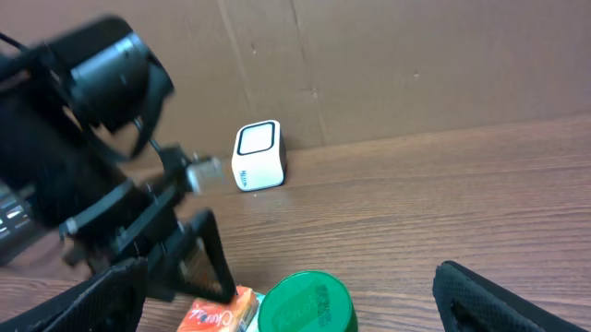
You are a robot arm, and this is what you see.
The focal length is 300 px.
Q1. Along the approach axis only, how far from the fingertips to the green jar lid? Round it. Spell it out.
A1. seven centimetres

Q2. Relative to my fingertips, how far to the side is the green jar lid? Round it. Spell it out.
A2. right by one centimetre

Q3. Does the hand have to go higher or lower in its camera image to point at the green jar lid?
A3. down

